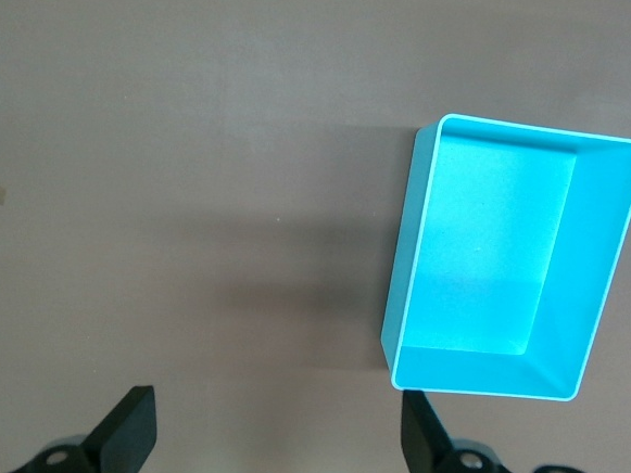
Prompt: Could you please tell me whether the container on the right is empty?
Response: Yes, it's empty.

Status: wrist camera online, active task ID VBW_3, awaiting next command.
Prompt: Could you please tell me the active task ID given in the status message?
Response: The active task ID is VBW_3.

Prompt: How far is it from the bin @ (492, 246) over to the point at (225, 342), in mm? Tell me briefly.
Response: About 389 mm.

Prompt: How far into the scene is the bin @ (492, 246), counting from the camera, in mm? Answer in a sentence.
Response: I'd say 573 mm.

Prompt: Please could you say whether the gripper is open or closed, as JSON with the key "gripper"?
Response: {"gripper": "open"}

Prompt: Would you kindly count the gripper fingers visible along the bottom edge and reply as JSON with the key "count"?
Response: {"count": 2}

